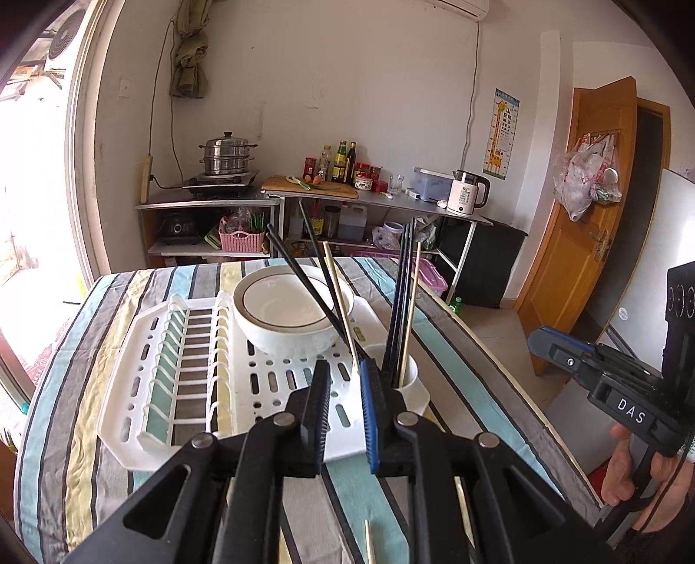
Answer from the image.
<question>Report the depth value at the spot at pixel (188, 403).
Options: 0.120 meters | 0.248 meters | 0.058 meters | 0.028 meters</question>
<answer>0.248 meters</answer>
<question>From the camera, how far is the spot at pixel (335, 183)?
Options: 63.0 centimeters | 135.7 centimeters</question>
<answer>135.7 centimeters</answer>
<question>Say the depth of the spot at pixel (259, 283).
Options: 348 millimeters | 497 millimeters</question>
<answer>348 millimeters</answer>
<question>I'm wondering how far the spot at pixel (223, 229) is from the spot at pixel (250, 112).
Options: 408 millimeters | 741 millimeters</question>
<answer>741 millimeters</answer>
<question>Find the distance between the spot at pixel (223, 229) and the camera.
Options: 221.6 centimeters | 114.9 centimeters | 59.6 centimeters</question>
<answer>114.9 centimeters</answer>
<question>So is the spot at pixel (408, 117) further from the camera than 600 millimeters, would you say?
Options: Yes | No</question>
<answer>Yes</answer>
